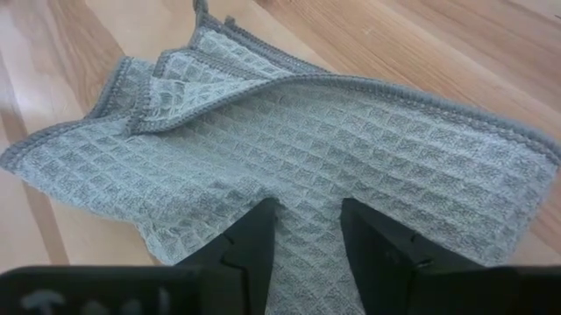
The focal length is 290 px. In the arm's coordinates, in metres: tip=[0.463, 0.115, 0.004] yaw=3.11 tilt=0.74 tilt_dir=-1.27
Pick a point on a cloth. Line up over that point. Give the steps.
Cloth: at (307, 236)
Where the gripper would land: (312, 209)
Offset right in the picture ≈ -0.003 m
Offset up in the picture ≈ -0.010 m
Picture right, in the arm's axes = (cos(yaw), sin(yaw)) = (cos(3.11), sin(3.11)) = (-1.000, 0.032)
Picture up, in the arm's axes = (-sin(yaw), cos(yaw)) = (-0.032, -1.000)
Move = offset right × picture right + offset up × picture up = -0.003 × (-1.000, 0.032) + (-0.010) × (-0.032, -1.000) = (0.003, 0.010) m
Goal = tip + move = (0.463, 0.115) + (0.003, 0.010) = (0.466, 0.125) m
Distance to move = √(0.003² + 0.010²) = 0.010 m
Lined up to begin with (within 0.02 m)? 0.010 < 0.02, so yes
